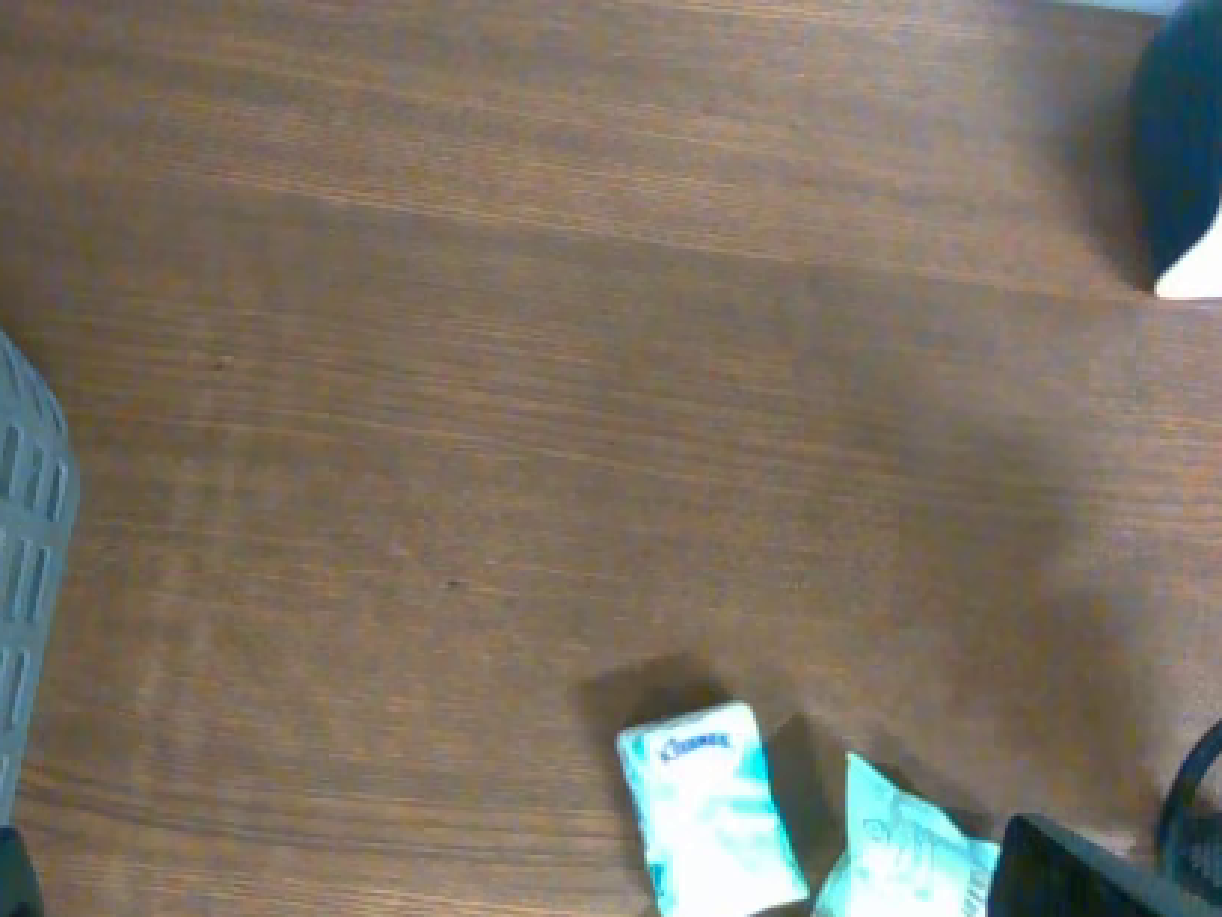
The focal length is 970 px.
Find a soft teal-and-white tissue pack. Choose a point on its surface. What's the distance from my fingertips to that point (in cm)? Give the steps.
Where the fingertips would meet: pixel (513, 878), depth ≈ 9.5 cm
Soft teal-and-white tissue pack: pixel (719, 859), depth ≈ 35.2 cm
Ahead = object depth − fingertip depth = 35.2 − 9.5 = 25.7 cm
Right of the fingertips ≈ 7.2 cm
Down from the fingertips ≈ 8.4 cm
Straight-line distance = √(ahead² + right² + down²) = √(25.7² + 7.2² + 8.4²) = 28.0 cm
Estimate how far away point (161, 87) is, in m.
0.434
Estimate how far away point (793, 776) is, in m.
0.390
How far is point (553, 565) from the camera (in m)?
0.401
